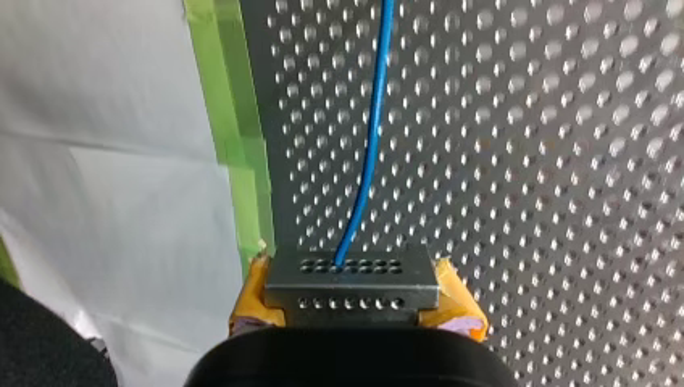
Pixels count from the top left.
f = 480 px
Question: Estimate the camera's range to point (212, 153). Give it in mm. No need to be exact.
Answer: Around 424mm.

Question: Estimate how far from the lens point (118, 339) is. Give it in mm. No need to be exact.
Answer: I'd estimate 647mm.

Question: What's the depth to point (491, 57)? Give it in mm. No need to be exact.
Answer: Approximately 306mm.

Question: What is the depth value of point (489, 194)? Give it in mm. No need to be exact.
Answer: That's 340mm.

Question: Please give distance of point (118, 339) from point (489, 194). Give it in mm. No need to be exact.
Answer: Best guess: 537mm.

